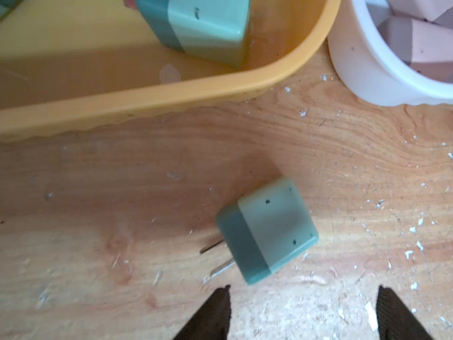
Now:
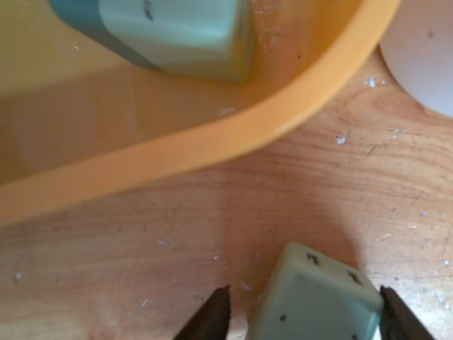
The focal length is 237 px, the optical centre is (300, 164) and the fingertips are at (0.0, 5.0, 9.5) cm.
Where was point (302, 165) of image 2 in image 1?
[276, 128]
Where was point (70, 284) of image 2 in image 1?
[94, 203]
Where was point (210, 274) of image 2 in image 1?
[206, 201]
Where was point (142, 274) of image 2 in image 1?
[153, 198]
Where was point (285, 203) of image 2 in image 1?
[263, 153]
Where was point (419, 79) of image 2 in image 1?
[352, 77]
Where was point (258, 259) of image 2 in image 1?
[241, 191]
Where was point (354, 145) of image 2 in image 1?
[311, 118]
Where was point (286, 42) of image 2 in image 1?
[269, 44]
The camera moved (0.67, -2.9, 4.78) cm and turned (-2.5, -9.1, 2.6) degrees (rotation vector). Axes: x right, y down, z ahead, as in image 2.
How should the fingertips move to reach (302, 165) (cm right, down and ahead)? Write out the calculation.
Match in image 1: (276, 128)
Lens distortion: small
With the camera's turn undone = (276, 128) rotated by (2.5, 9.1, -2.6) degrees = (312, 118)
Shift in y = 118 - 165 = -47 px
Pixels from centre = 118 - 164 = -46 px
Depth = (focal length × move down - pixels from centre × move ahead) / shift = (237 × (-2.9) - (-46) × 4.78) / (-47) = (-687.3 - (-219.88)) / (-47) = -467.42 / (-47) = 9.9 cm
Right of the camera = (x - centre x) × depth / focal length = (302 - 300) × 9.9 / 237 = 0.1 cm
Down from the camera = (y - centre y) × depth / focal length = (165 - 164) × 9.9 / 237 = 0.0 cm
Offset = (right, down, depth) - fingertips = (0.1, 0.0, 9.9) - (0.0, 5.0, 9.5) = (0.1, -5.0, 0.4) cm
Between the fingers? no
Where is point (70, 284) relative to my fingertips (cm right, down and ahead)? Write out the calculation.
Match in image 1: (94, 203)
Lens distortion: small
With the camera's turn undone = (94, 203) rotated by (2.5, 9.1, -2.6) degrees = (155, 196)
Shift in y = 196 - 284 = -88 px
Pixels from centre = 196 - 164 = 32 px
Depth = (focal length × move down - pixels from centre × move ahead) / shift = (237 × (-2.9) - 32 × 4.78) / (-88) = (-687.3 - 152.96) / (-88) = -840.26 / (-88) = 9.5 cm
Right of the camera ≈ -9.3 cm
Down from the camera ≈ 4.5 cm
Offset = (right, down, depth) - fingertips = (-9.3, 4.5, 9.5) - (0.0, 5.0, 9.5) = (-9.3, -0.5, 0.0) cm
Between the fingers? no
